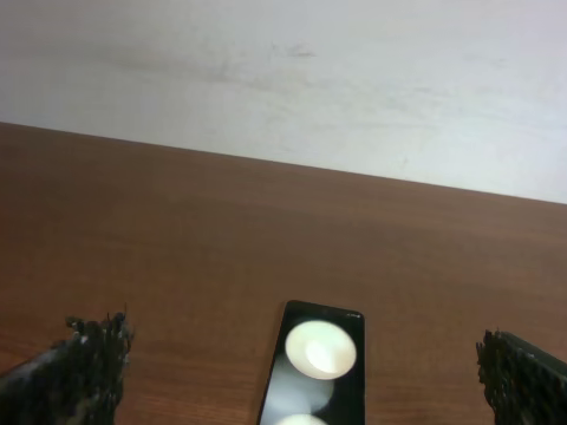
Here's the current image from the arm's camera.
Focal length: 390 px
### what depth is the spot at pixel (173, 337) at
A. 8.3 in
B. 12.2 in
B.

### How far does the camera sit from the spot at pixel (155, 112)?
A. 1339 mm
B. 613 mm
B.

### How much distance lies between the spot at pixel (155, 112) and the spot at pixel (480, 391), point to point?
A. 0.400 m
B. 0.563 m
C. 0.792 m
B.

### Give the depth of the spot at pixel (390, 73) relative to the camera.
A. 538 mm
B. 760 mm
A.

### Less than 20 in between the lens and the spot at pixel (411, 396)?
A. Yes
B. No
A.

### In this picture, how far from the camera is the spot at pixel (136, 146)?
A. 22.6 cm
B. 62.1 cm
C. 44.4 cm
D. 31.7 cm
B.

